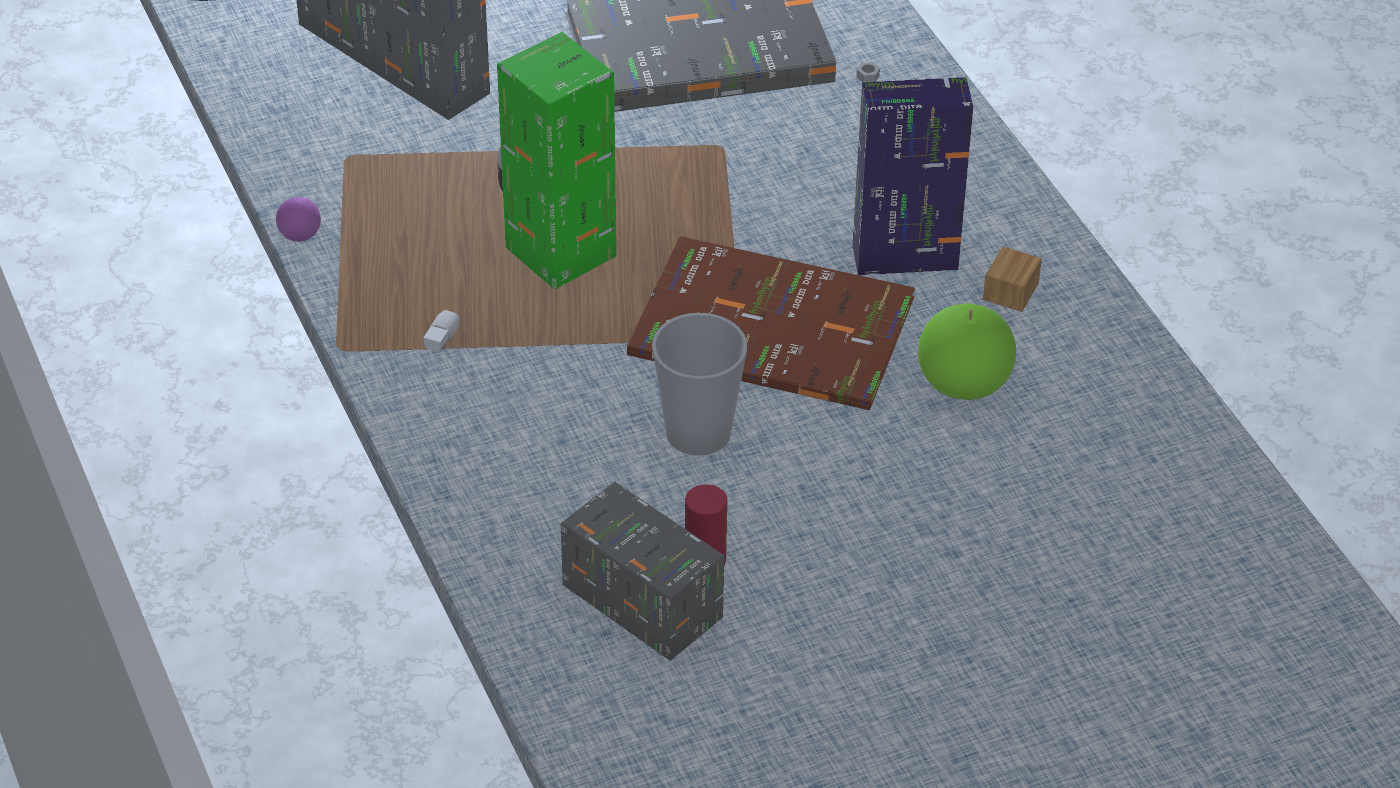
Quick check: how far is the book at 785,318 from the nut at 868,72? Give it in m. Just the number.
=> 0.36
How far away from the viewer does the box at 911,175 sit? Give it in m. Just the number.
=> 2.65
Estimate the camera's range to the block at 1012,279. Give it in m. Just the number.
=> 2.68
